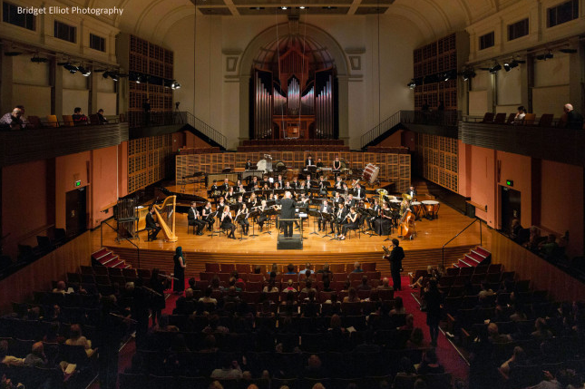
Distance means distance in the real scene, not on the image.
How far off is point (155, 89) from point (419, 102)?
467 inches

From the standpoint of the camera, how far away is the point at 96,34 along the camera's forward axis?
1593 centimetres

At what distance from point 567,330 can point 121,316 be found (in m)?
6.32

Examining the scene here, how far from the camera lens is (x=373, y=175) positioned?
19.0m

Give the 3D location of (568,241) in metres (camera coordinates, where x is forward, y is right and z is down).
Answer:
(11.38, 6.33, 1.08)

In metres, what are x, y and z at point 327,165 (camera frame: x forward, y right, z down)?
(21.60, 1.54, -1.27)

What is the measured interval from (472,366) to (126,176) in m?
14.2

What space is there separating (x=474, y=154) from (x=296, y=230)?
6.65 meters

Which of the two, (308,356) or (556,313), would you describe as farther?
(556,313)

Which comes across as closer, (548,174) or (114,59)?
(548,174)

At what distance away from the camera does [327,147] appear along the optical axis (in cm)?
2202

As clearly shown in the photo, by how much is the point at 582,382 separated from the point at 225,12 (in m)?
20.7

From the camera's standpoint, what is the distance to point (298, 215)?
1311cm

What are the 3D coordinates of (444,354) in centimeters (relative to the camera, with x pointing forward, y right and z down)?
(748, 230, 242)

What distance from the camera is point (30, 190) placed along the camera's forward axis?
1203cm

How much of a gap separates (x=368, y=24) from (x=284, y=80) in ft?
15.4

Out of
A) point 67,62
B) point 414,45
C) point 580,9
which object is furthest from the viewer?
point 414,45

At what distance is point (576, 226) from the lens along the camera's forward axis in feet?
36.1

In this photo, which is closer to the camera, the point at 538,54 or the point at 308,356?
the point at 308,356

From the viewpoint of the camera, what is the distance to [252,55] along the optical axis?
23.2m

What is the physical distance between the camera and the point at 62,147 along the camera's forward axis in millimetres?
11706

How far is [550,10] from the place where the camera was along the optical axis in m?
12.7

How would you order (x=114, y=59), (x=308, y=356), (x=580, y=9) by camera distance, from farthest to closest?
(x=114, y=59) > (x=580, y=9) > (x=308, y=356)
